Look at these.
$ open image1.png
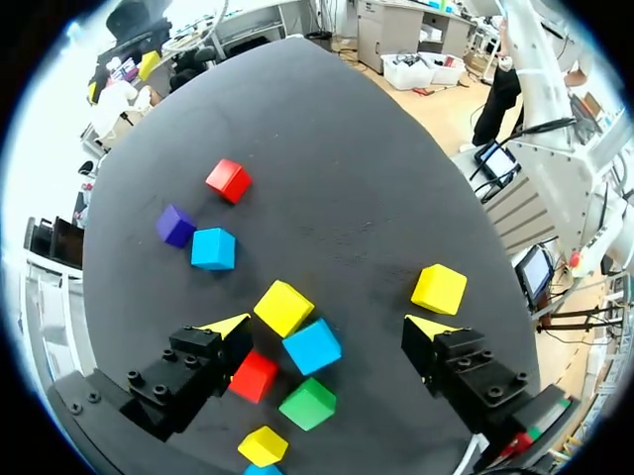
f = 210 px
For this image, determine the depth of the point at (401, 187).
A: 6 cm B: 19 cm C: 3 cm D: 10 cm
B
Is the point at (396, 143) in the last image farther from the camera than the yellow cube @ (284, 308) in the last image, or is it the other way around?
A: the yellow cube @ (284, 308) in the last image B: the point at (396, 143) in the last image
B
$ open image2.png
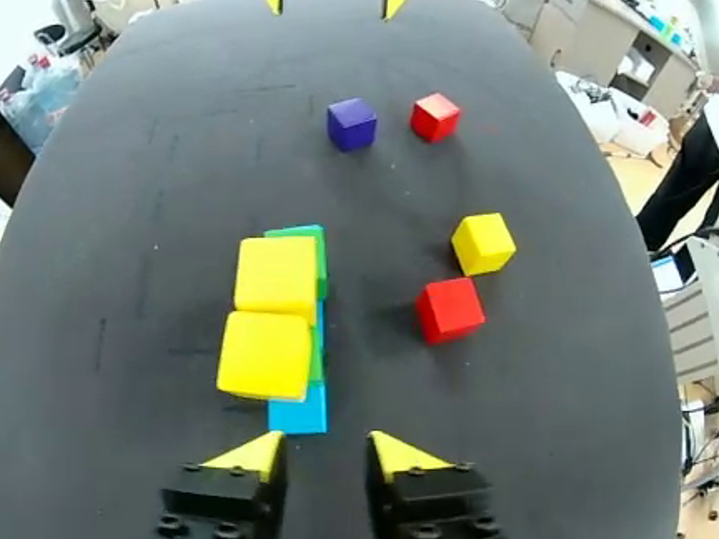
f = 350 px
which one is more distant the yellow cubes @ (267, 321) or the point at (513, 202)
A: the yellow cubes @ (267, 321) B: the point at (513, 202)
B
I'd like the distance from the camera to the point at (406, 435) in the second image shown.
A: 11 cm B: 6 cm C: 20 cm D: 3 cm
C
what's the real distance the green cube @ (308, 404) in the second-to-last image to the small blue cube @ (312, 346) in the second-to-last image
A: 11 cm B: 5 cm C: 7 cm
B
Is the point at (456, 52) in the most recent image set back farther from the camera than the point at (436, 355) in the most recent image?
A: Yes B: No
A
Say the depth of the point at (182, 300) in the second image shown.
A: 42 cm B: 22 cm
B
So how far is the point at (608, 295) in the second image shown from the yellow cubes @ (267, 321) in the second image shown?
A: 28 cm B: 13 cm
A
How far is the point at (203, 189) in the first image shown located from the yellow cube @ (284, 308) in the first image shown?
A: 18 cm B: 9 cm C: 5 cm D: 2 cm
A
